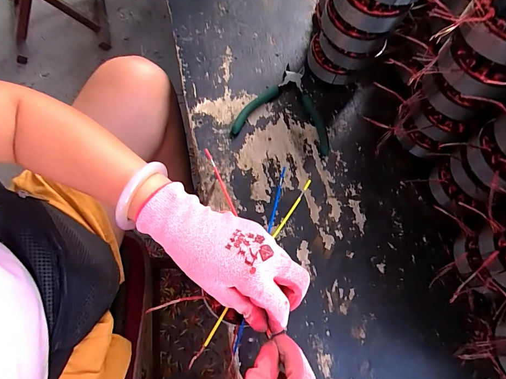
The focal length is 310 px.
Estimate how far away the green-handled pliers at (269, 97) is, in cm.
45.0
